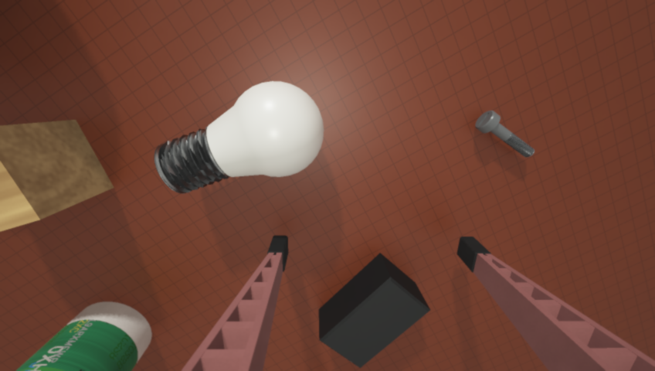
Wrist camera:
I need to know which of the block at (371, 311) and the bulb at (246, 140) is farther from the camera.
The block.
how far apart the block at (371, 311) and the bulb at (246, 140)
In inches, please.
4.5 in.
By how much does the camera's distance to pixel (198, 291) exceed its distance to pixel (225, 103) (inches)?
1.3 in.
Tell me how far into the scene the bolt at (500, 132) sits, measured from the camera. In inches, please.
5.7 in.
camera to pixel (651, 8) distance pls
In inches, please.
5.4 in.
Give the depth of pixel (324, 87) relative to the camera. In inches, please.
5.6 in.
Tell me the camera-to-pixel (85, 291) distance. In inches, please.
6.7 in.
